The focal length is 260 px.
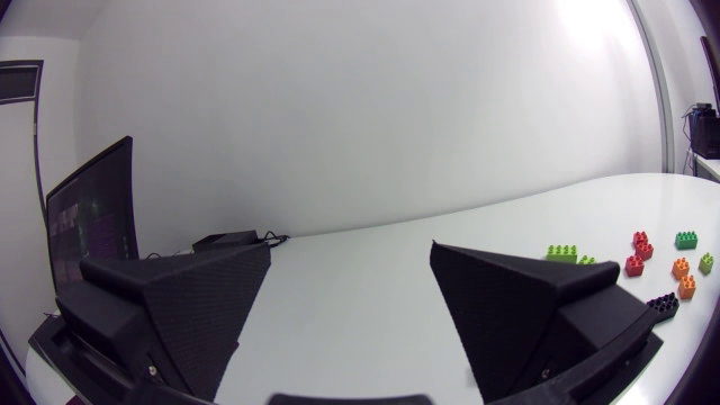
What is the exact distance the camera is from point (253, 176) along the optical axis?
0.860m

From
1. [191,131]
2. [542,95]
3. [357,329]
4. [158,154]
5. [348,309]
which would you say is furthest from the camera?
[158,154]

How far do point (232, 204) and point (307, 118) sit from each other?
43.6cm

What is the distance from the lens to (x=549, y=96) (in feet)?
2.046

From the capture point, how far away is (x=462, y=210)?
759 millimetres

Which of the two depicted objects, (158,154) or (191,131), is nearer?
(191,131)

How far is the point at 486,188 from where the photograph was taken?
72.9 cm

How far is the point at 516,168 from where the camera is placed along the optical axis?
0.697 m

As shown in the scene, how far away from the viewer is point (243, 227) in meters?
0.912

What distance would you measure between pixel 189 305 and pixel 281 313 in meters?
0.424

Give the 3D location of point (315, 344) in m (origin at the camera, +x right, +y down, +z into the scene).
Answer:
(-0.047, 0.236, 0.318)

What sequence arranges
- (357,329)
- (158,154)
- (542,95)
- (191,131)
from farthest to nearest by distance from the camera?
(158,154) → (191,131) → (542,95) → (357,329)

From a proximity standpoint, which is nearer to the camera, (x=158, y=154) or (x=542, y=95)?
(x=542, y=95)

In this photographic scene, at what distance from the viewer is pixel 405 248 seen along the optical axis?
23.22 inches

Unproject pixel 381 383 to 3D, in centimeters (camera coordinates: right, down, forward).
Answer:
(3.9, 23.0, 22.7)

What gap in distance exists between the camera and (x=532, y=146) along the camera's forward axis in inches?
26.46

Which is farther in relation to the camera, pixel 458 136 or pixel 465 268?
pixel 458 136

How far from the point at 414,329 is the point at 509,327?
30.8cm

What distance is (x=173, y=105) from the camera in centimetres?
86.9

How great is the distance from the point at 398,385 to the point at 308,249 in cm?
54.2

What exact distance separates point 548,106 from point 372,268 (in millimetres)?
765

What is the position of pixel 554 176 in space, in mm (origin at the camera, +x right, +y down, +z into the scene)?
(712, -24, 672)

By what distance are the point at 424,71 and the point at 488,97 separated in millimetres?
217
